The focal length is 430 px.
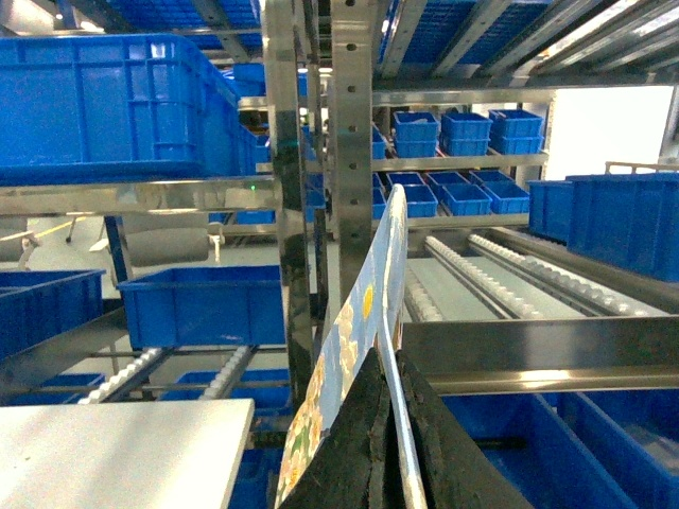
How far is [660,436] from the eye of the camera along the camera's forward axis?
1.12m

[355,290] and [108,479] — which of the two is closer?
[355,290]

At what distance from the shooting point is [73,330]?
3.575 feet

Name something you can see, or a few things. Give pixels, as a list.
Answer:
- flower gift bag [355, 351]

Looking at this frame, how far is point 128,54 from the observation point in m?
0.53

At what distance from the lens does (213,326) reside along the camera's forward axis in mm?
1081

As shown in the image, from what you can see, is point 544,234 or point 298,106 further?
point 544,234

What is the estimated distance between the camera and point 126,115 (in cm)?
53.4

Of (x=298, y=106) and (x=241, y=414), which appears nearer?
(x=298, y=106)

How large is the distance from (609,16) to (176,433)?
3.669ft

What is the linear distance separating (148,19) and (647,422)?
163.6 centimetres

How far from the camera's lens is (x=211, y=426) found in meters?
0.61

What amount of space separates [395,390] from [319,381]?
10.3cm

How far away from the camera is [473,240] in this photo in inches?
52.35

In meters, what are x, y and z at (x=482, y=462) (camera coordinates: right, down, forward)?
(0.021, 0.032, 0.066)

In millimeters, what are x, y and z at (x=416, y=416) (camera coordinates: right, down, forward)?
(12, 27, 74)

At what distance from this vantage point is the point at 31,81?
528mm

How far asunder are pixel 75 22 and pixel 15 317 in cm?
70.8
